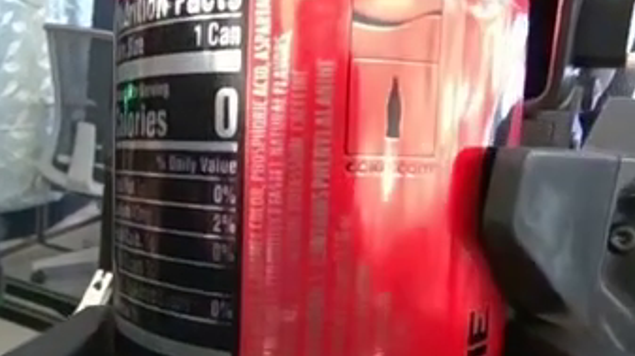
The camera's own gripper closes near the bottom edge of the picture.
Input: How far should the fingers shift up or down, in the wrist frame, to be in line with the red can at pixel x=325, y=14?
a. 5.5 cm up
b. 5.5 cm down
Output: a. 5.5 cm up
